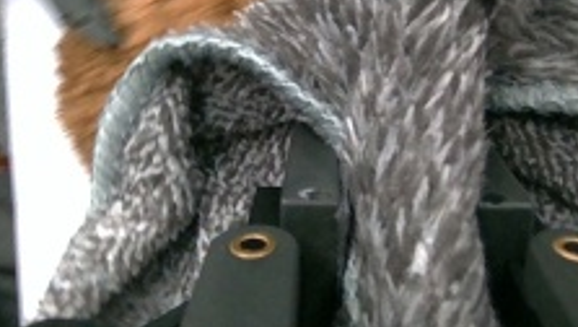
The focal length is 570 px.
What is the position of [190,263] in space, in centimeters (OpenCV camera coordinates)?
(-1.7, 1.7, 10.0)

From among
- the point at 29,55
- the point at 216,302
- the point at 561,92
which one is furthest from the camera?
the point at 29,55

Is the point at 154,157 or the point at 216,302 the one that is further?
the point at 154,157

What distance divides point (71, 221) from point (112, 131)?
0.183 m

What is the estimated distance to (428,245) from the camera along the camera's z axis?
7.1cm

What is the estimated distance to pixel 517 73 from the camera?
9.5cm

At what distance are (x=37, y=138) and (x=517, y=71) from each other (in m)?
0.260

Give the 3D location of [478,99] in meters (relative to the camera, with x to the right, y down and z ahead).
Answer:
(0.026, -0.009, 0.076)

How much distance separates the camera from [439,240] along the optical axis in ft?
0.234

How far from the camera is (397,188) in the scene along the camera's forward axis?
7.4cm

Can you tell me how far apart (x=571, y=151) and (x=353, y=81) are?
0.044 metres

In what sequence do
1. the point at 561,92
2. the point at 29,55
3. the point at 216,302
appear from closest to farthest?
the point at 216,302, the point at 561,92, the point at 29,55

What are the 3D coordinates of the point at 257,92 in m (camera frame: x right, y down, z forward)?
(-0.005, -0.012, 0.098)

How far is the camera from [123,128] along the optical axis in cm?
10.0

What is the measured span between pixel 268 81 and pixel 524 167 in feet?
0.165

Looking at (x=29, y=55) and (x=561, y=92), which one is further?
(x=29, y=55)

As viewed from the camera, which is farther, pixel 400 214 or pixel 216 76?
pixel 216 76

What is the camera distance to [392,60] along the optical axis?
79mm

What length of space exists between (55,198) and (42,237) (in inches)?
0.75

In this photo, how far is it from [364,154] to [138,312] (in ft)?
0.156

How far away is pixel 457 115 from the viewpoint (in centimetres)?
7.5

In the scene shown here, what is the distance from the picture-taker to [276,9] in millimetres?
90

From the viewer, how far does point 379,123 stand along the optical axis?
0.078m
